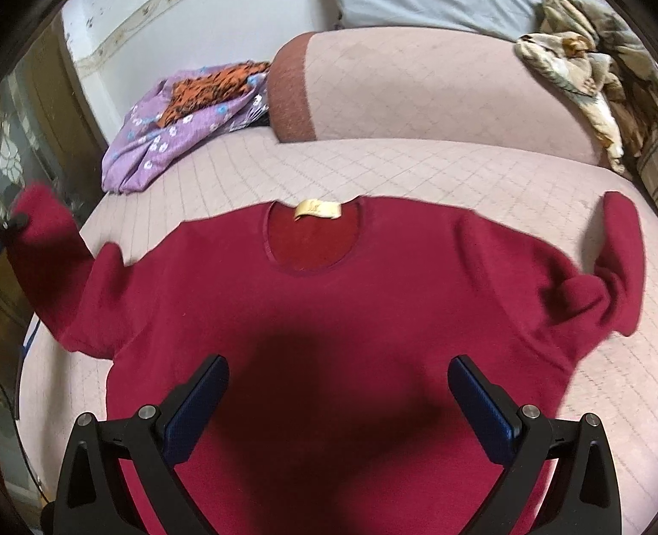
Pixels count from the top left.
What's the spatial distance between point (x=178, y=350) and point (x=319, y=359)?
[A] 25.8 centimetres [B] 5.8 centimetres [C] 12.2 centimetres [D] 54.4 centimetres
C
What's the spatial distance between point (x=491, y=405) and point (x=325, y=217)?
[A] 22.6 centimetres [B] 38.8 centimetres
A
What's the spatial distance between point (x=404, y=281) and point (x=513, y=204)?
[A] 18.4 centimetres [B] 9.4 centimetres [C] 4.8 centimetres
A
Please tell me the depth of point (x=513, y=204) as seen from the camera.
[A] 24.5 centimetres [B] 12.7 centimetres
A
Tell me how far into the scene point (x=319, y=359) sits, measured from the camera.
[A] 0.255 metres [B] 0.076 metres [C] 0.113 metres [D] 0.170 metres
D
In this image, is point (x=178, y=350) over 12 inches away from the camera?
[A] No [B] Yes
A
